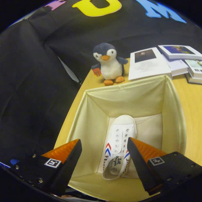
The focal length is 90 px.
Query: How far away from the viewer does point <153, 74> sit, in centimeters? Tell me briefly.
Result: Around 26.8 cm.
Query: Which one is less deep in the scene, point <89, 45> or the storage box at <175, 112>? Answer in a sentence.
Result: The storage box at <175, 112> sits closer.
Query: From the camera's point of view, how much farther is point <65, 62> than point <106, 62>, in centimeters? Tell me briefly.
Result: by 47.0 cm
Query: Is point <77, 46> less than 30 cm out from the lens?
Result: No
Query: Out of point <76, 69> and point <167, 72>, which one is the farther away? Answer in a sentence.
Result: Point <76, 69> is deeper.
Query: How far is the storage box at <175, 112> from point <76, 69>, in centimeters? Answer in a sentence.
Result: It's about 96.0 cm.
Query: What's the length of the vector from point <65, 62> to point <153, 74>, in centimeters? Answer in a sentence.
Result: I get 86.9 cm.
